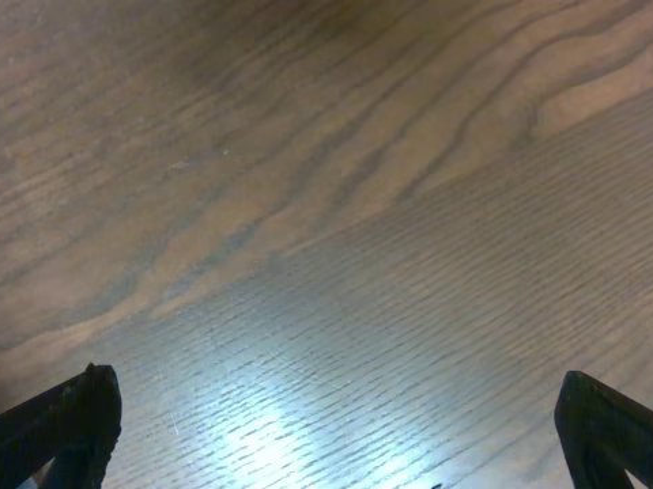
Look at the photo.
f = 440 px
| the point at x=301, y=414 distance from lens | 242 mm. |
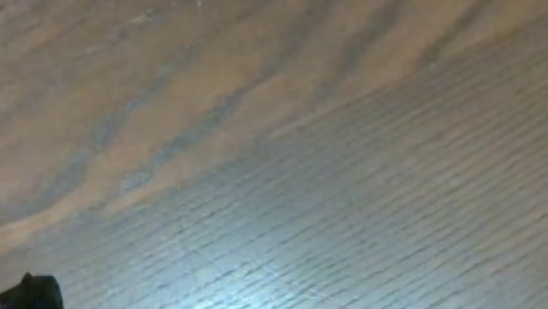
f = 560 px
| the point at x=508, y=89 distance from lens | 222 mm. |
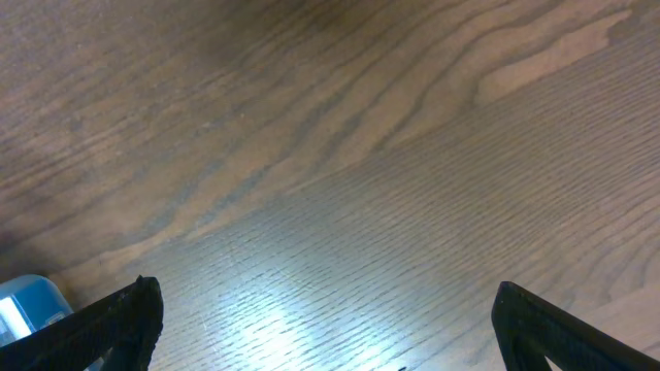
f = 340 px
| the point at x=159, y=86 distance from lens | 217 mm. |
